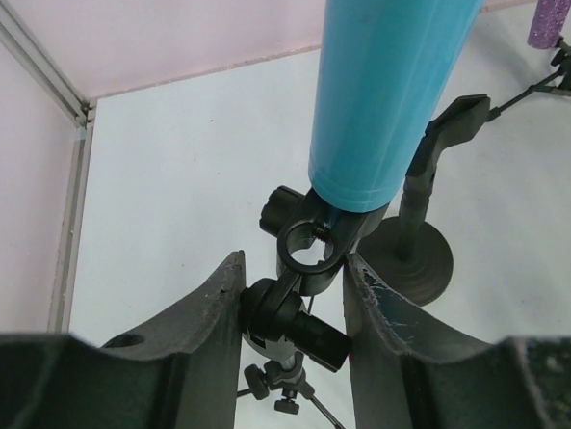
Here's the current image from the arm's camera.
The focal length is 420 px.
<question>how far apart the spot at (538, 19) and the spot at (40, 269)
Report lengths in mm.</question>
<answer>Somewhere around 736 mm.</answer>
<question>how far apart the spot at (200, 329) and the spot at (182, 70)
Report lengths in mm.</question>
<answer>Somewhere around 700 mm.</answer>
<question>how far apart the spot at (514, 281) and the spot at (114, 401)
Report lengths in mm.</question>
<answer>Somewhere around 483 mm.</answer>
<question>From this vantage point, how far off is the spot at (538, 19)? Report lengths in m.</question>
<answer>Close to 0.513 m.</answer>
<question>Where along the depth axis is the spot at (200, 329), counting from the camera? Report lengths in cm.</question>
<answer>I'd estimate 8.2 cm.</answer>
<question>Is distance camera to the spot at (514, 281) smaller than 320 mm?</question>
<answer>No.</answer>
